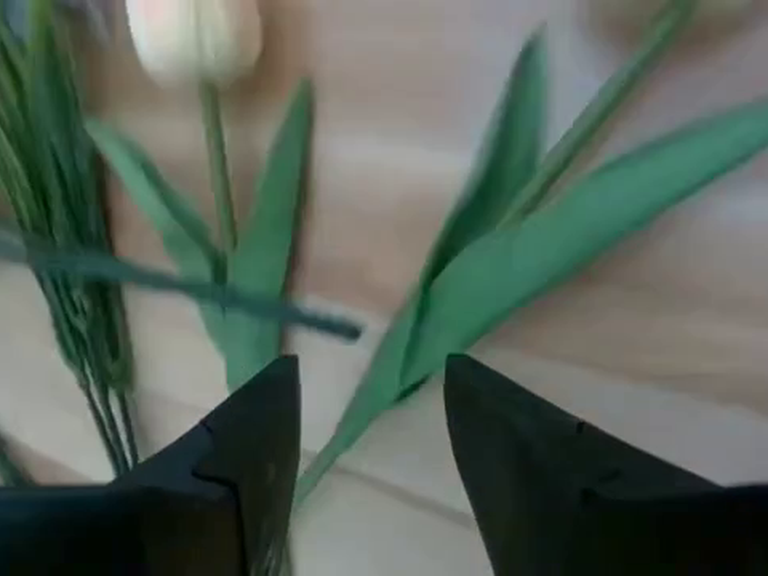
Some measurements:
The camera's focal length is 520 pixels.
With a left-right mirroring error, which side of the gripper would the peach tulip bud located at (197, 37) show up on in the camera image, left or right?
right
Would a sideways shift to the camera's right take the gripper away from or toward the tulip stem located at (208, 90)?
away from
